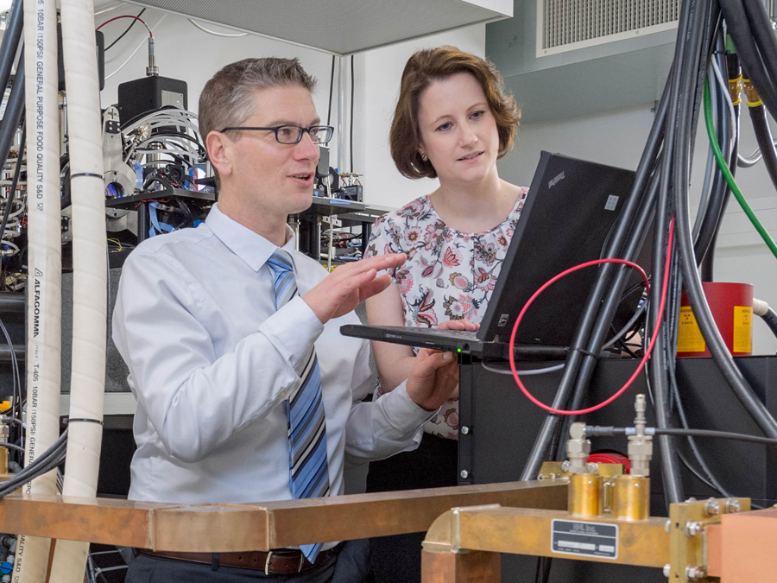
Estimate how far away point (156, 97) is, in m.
2.447
